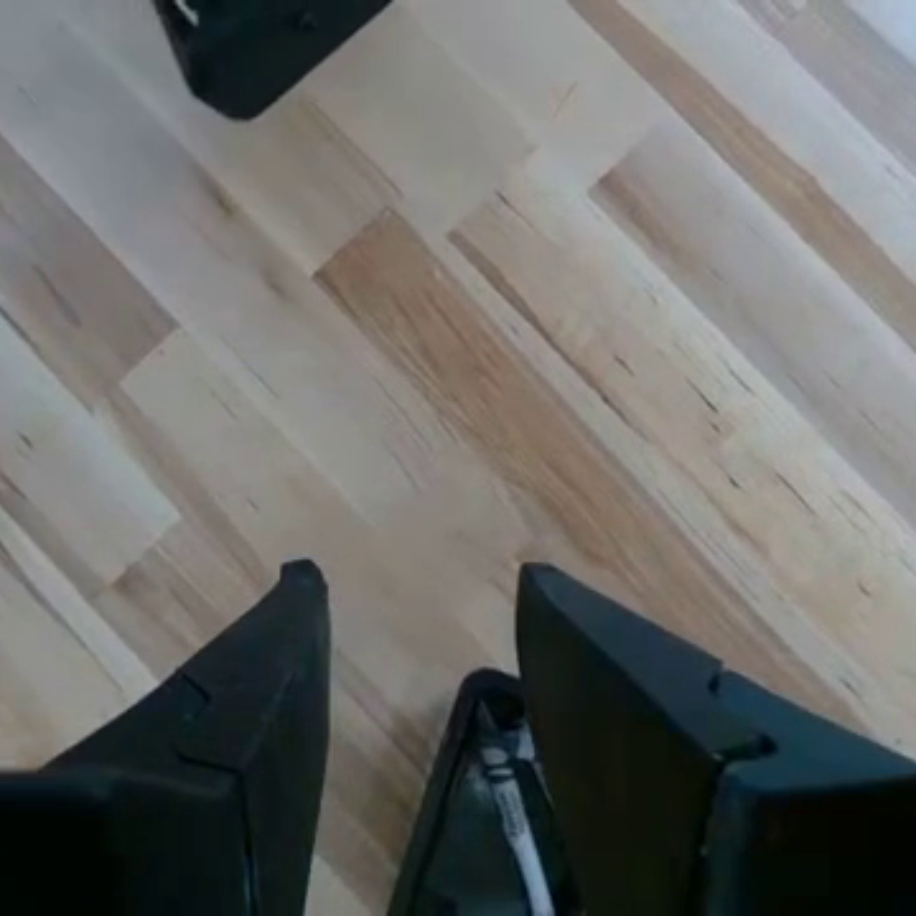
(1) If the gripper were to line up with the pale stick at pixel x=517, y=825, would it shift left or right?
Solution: right
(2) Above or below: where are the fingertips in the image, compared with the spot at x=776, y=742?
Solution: above
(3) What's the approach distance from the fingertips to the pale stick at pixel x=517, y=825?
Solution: 11.4 cm
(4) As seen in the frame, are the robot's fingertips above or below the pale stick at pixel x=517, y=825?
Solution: above
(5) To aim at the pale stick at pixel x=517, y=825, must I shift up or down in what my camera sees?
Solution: down
